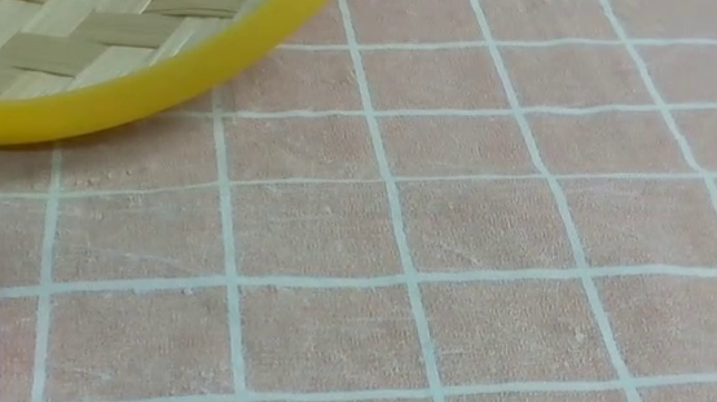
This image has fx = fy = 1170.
true distance the point at (548, 269) to the point at (39, 53): 16.4 cm
foreground pick, the point at (132, 181) vs the point at (593, 378): the point at (593, 378)
which farther the point at (501, 328) vs the point at (570, 13): the point at (570, 13)
the point at (280, 314) range from camera: 29.7 cm
viewer distance to the point at (548, 269): 31.7 cm
the point at (39, 53) distance to camera: 35.6 cm
